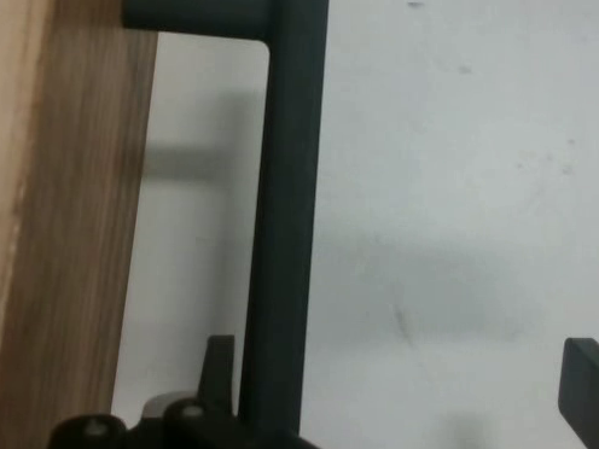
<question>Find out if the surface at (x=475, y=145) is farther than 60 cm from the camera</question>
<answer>No.</answer>
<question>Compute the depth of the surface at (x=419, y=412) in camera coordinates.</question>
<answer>Around 23.9 cm.</answer>
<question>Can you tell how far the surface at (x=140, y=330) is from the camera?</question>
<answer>Around 24.2 cm.</answer>
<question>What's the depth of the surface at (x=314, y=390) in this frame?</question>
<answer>Around 24.0 cm.</answer>
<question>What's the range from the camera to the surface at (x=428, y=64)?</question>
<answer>Around 26.9 cm.</answer>
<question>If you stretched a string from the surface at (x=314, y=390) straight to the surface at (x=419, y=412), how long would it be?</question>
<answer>Around 3.4 cm.</answer>
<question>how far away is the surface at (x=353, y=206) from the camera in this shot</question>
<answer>Around 25.5 cm.</answer>
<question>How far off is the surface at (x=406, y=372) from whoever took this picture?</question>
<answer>Around 24.1 cm.</answer>
